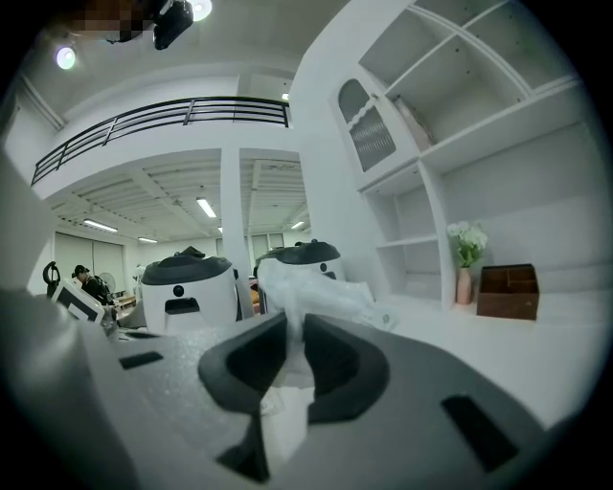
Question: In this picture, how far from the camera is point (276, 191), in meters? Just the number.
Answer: 3.17

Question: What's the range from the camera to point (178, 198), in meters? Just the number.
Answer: 2.38

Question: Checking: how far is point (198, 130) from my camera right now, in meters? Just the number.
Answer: 1.21

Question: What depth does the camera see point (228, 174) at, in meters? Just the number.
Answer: 1.36

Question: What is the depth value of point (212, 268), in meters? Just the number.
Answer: 0.65

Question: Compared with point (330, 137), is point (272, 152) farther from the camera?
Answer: Yes

